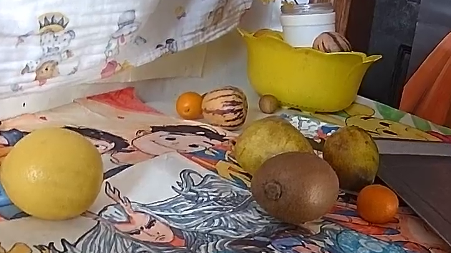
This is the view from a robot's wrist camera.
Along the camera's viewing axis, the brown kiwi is three hundred four millimetres out.
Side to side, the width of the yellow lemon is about sixty millimetres.
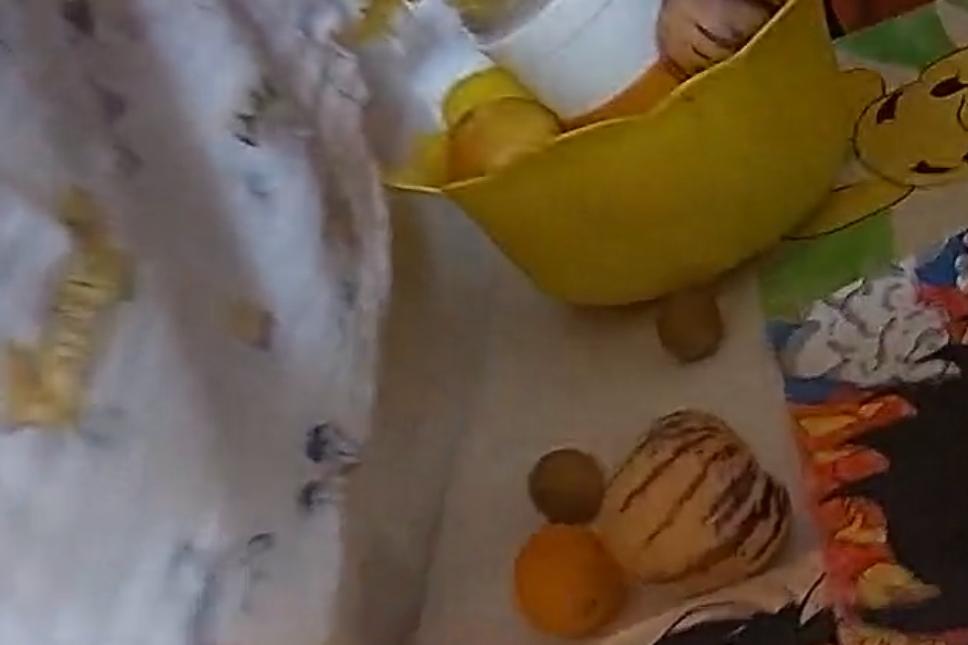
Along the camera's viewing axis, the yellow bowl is four hundred sixteen millimetres out.
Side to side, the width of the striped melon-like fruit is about forty-nine millimetres.
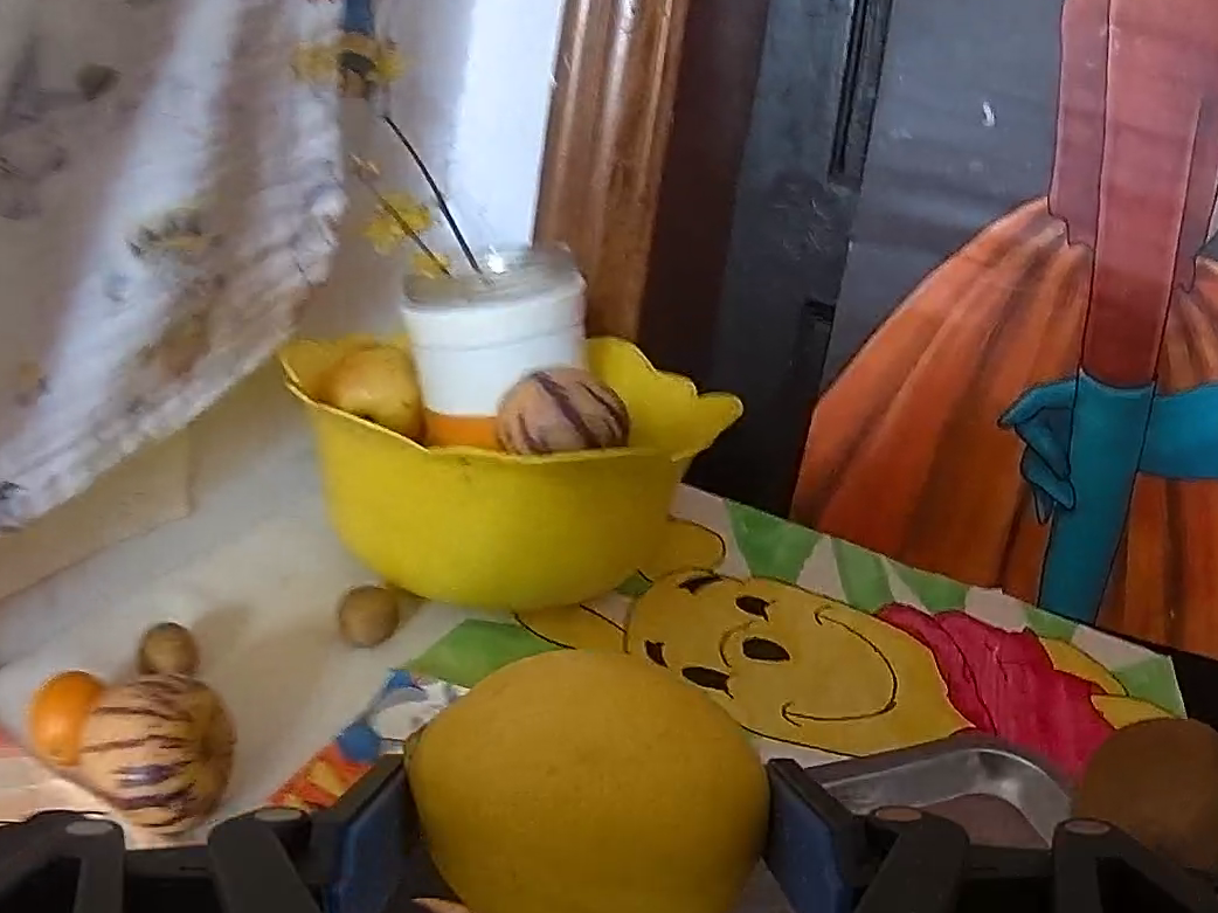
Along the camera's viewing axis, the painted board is five hundred fifty-two millimetres out.
